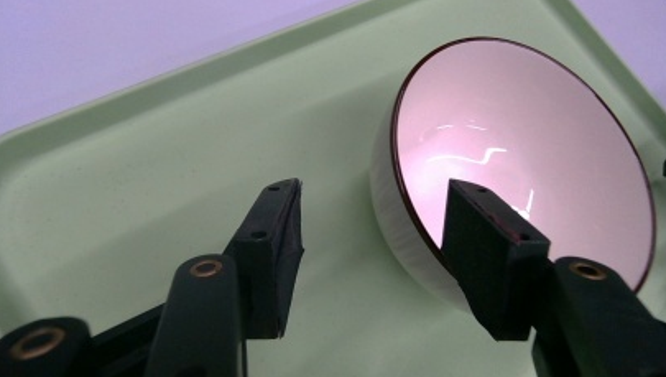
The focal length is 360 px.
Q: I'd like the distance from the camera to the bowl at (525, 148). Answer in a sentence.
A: That's 18.0 cm.
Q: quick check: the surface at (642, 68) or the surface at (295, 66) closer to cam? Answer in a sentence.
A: The nearer one is the surface at (295, 66).
